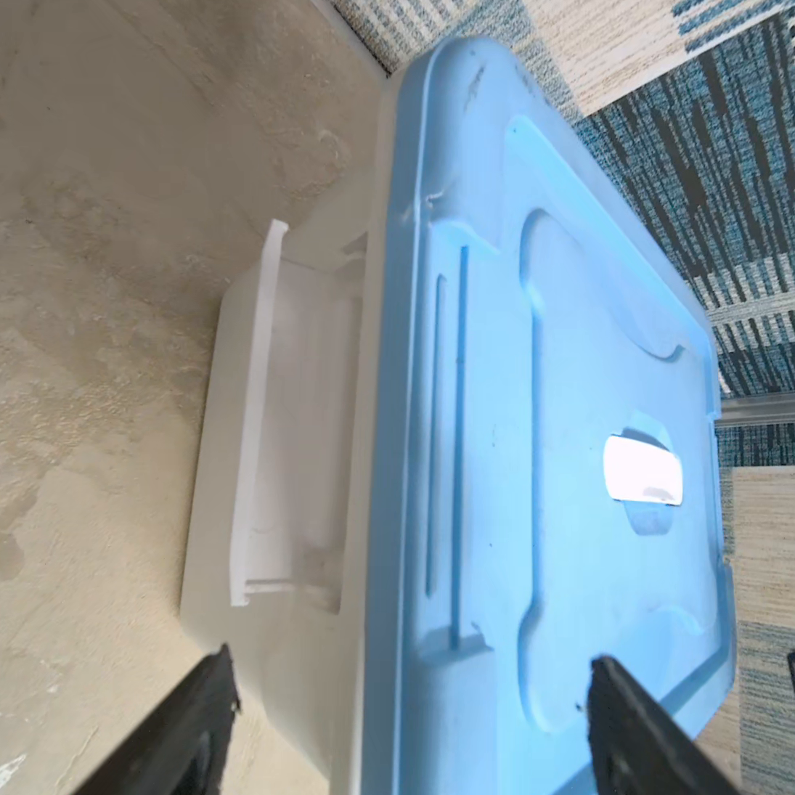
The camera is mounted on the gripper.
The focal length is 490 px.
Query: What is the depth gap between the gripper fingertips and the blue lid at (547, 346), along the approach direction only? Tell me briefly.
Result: About 95 mm along the axis.
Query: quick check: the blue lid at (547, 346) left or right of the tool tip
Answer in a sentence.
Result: That's right.
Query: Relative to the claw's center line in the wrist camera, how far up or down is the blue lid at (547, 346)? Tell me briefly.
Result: Target offset 30 mm up.
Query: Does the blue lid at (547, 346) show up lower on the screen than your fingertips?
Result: No.
